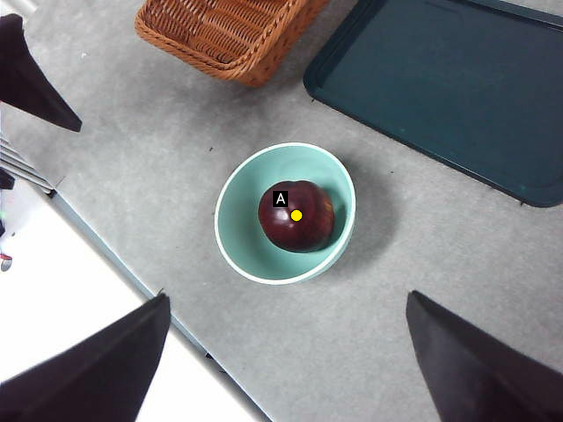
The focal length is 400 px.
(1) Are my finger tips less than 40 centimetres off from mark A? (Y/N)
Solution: Y
